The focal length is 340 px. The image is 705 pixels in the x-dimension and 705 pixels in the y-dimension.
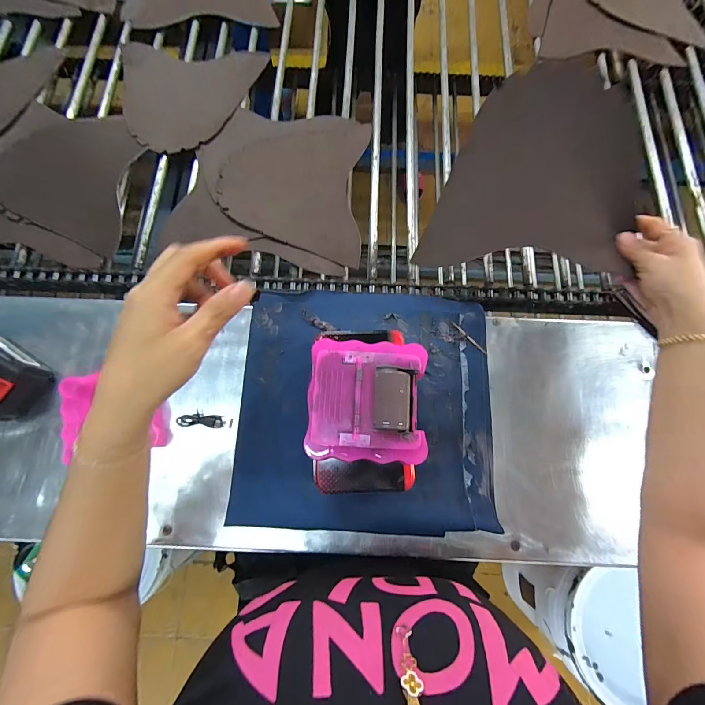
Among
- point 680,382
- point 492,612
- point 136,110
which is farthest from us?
point 136,110

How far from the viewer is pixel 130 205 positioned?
1.708 ft

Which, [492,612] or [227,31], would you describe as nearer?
[492,612]

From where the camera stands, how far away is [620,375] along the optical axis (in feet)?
1.469

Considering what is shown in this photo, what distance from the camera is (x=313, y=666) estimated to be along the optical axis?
0.668 feet

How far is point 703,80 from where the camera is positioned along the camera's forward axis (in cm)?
60.1

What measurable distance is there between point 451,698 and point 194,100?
0.803 m

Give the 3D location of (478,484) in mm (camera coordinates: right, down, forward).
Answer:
(150, 157, 406)

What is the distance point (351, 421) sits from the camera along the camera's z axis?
30.0 cm

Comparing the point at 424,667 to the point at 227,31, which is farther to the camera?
the point at 227,31

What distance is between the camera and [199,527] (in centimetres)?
39.7

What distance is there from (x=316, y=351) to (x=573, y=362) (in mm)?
354

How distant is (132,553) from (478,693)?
276mm

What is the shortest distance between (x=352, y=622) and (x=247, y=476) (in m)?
0.217

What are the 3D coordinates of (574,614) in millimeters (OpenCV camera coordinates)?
(460, 544, 712)

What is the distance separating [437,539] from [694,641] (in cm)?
21.3

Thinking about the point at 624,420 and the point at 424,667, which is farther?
the point at 624,420

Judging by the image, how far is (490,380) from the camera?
0.442 m

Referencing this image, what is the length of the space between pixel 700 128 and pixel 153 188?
898 millimetres

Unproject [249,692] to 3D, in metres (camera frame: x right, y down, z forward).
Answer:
(-0.058, 0.189, 0.191)

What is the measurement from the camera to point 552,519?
408mm

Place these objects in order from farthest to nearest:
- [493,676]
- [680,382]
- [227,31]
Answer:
[227,31] > [680,382] > [493,676]

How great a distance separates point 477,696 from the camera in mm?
190
